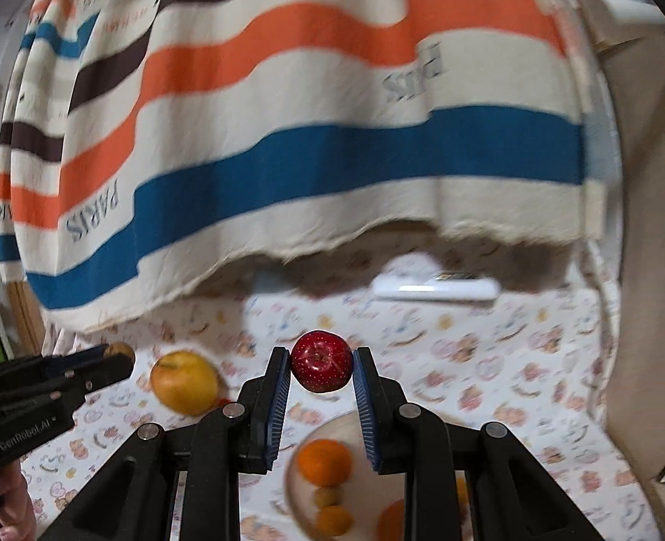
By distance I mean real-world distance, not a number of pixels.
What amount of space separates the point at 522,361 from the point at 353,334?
0.221m

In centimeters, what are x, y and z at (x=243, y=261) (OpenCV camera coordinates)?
(-10.9, -1.1, 34.5)

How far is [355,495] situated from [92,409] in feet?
1.294

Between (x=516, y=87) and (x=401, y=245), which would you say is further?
(x=401, y=245)

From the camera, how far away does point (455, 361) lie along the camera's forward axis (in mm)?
307

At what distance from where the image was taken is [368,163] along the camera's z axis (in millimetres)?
288

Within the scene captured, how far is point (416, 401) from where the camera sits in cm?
31.7

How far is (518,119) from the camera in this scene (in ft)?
0.593

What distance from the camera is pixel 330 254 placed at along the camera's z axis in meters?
0.424

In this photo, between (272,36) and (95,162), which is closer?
(272,36)

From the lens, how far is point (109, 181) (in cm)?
28.0

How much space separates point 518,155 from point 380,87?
6.91 inches

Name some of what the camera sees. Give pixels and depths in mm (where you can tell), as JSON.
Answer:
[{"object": "pale plate", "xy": [363, 495], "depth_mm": 202}, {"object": "yellow apple", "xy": [185, 382], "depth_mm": 293}, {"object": "cardboard box", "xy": [640, 245]}, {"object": "red apple", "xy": [321, 361], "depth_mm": 114}]

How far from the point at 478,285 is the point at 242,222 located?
0.253m

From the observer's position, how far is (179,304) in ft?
1.147

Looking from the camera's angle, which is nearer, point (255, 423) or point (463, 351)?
point (255, 423)

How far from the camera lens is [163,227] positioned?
0.734 ft

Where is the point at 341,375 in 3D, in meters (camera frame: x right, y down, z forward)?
(0.004, 0.043, 0.114)
